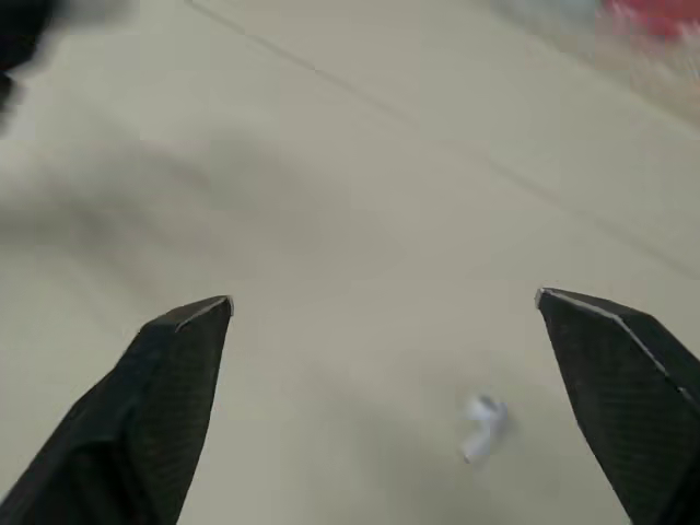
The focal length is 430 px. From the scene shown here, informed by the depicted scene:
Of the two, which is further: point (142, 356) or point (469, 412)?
point (469, 412)

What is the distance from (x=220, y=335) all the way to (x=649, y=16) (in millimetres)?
482

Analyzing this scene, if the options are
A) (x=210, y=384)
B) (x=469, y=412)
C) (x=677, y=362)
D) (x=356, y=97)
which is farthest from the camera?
(x=356, y=97)

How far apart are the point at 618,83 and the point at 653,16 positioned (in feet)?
0.273

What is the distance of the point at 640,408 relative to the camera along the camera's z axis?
66 mm

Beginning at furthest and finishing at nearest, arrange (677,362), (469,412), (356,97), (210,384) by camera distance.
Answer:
(356,97), (469,412), (210,384), (677,362)

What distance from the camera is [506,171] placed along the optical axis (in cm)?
30.9

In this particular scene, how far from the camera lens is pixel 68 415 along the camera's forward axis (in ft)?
0.198

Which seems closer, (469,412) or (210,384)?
(210,384)

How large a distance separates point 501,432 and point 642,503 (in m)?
0.105

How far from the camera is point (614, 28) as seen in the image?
0.386 metres

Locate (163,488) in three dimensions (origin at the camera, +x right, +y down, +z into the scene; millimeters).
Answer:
(-29, 34, 63)

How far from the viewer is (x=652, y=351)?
0.065 meters

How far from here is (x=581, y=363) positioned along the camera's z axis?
83 mm

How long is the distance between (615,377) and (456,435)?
0.111m

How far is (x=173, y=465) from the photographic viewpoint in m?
0.067

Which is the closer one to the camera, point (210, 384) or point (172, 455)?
point (172, 455)

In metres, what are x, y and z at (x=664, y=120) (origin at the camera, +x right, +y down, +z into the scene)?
(0.254, -0.114, 0.341)

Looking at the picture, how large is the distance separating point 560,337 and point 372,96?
307mm

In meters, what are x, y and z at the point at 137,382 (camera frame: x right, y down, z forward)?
(-0.031, 0.017, 0.061)

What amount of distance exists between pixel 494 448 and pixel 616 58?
0.377m

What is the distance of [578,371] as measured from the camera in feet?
0.276

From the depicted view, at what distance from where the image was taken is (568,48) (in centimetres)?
38.9
